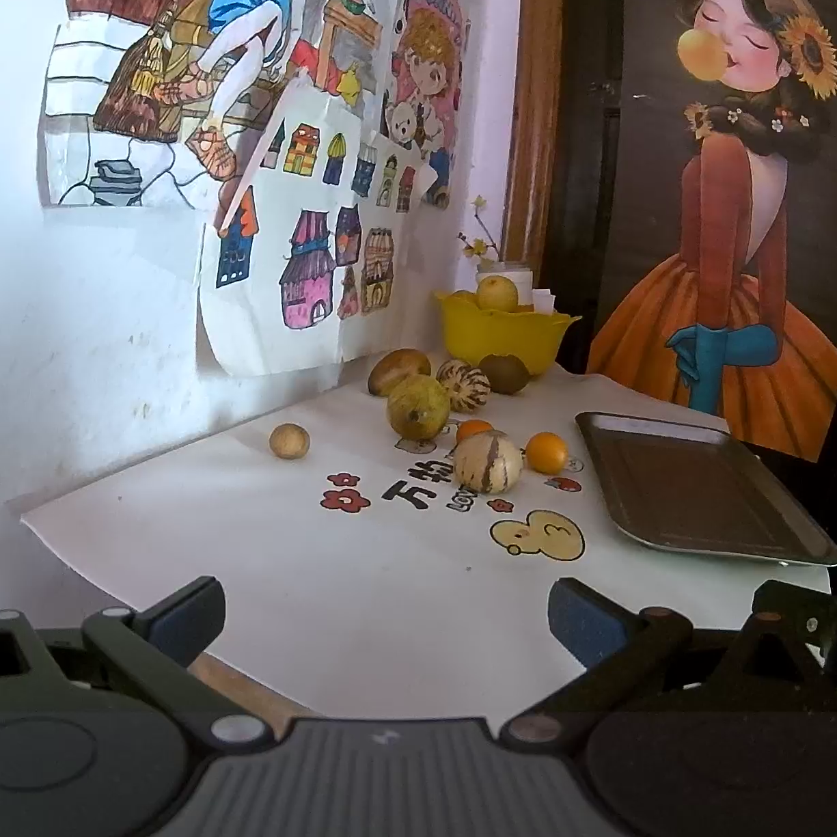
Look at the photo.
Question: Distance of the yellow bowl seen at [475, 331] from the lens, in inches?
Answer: 25.8 in

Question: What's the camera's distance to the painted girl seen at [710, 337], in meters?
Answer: 0.846 m

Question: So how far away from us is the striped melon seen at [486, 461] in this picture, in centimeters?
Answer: 33.3 cm

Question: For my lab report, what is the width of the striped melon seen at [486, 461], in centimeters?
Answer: 4.7 cm

